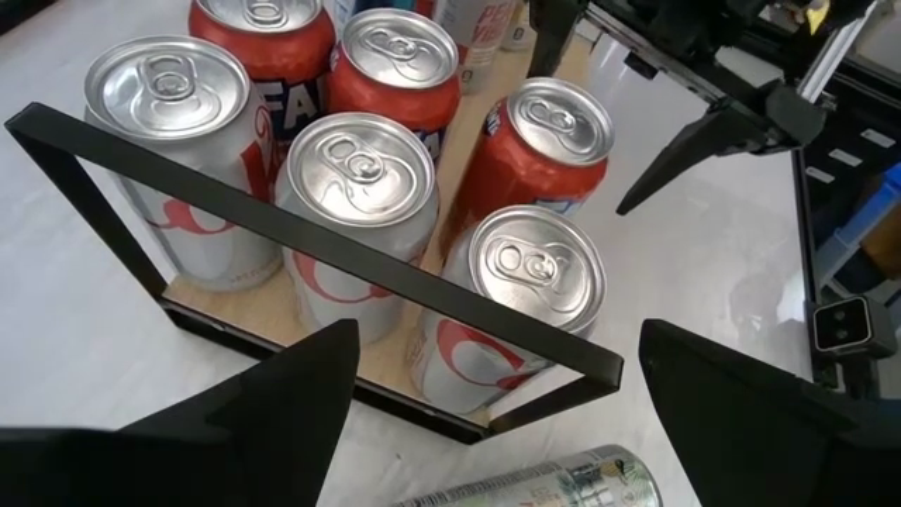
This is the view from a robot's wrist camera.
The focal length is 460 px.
Along the image's horizontal, which way should someone push the silver-and-red cola can at (524, 259) to move it toward the silver can at (173, 99), left or right?
Left.
Starting at the silver can at (173, 99) and applying the offset to the red can at (545, 140) twice, on which side of the red can at (545, 140) do you land, right or left?
Right.
Scanning the photo from top to bottom, do you reach the silver-and-red cola can at (524, 259) after the silver can at (173, 99)?
Yes.
